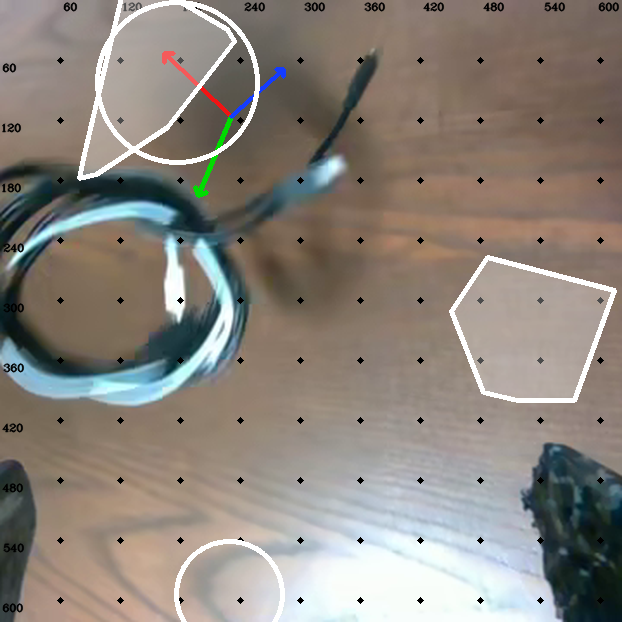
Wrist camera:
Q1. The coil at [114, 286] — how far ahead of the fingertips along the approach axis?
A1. 0.354 m

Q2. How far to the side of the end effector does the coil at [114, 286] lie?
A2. 0.128 m to the left

